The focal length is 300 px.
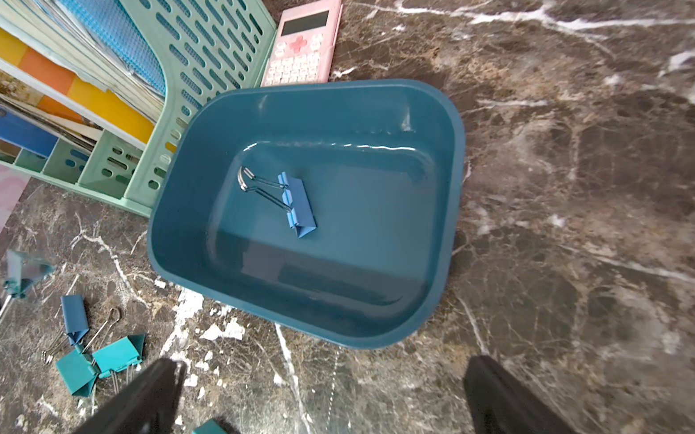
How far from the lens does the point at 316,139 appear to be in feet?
0.952

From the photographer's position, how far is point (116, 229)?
14.14 inches

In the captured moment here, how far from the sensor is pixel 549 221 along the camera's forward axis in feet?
0.711

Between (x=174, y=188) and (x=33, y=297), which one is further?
(x=33, y=297)

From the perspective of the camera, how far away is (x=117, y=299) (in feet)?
1.058

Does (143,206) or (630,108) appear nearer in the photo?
(630,108)

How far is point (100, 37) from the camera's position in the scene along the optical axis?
0.640 feet

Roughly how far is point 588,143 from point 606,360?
0.426ft

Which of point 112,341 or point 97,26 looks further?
point 112,341

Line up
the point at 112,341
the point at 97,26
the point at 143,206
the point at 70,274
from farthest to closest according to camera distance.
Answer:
the point at 70,274 → the point at 112,341 → the point at 143,206 → the point at 97,26

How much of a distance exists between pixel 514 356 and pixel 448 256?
3.45 inches

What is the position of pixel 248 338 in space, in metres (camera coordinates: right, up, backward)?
(-0.088, -0.099, -0.259)

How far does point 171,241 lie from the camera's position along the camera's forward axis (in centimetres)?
26.5

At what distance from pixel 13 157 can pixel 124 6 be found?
10.43 inches

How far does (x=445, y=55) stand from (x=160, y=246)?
0.303m

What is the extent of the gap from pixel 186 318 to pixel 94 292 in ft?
0.516

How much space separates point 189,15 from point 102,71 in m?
0.092

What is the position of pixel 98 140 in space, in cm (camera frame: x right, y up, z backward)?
(-25.5, 7.3, -27.8)

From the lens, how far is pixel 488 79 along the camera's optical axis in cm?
25.9

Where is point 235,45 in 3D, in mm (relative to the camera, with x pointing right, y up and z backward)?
(-123, 175, -308)

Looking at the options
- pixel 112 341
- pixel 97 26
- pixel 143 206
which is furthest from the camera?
pixel 112 341

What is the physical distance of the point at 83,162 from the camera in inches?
12.91

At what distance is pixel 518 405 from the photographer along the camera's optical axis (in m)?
0.079
